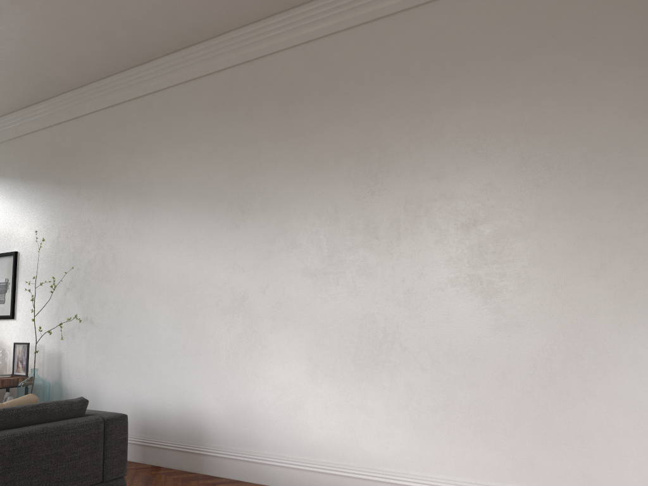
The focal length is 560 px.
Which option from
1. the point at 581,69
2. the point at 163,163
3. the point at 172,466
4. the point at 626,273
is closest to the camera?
the point at 626,273

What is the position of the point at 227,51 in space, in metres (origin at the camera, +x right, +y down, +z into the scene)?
(-0.90, -1.89, 5.21)

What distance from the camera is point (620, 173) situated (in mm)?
3392

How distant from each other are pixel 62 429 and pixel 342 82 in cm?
327

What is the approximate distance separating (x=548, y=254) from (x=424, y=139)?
121 centimetres

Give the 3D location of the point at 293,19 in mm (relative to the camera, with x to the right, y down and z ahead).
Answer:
(-263, -2020, 4817)

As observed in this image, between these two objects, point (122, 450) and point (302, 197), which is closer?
point (122, 450)

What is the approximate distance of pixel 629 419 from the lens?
10.7 feet

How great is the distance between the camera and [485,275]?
377cm

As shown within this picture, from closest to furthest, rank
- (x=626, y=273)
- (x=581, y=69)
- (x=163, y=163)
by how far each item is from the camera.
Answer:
(x=626, y=273) < (x=581, y=69) < (x=163, y=163)

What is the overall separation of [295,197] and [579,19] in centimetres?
239

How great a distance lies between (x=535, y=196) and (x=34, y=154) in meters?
5.88

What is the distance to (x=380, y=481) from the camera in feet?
13.2

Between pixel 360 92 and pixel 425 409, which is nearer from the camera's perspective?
pixel 425 409

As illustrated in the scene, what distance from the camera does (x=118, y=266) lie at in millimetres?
5789

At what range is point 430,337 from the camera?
3931 millimetres

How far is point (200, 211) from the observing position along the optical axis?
5.23 meters

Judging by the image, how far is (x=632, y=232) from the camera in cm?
333

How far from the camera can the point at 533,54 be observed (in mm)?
3737

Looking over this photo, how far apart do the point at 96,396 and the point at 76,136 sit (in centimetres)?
291

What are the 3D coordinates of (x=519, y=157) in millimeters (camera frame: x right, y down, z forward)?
(1295, -646, 3722)

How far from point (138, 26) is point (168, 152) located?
1163mm

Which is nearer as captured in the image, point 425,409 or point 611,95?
point 611,95
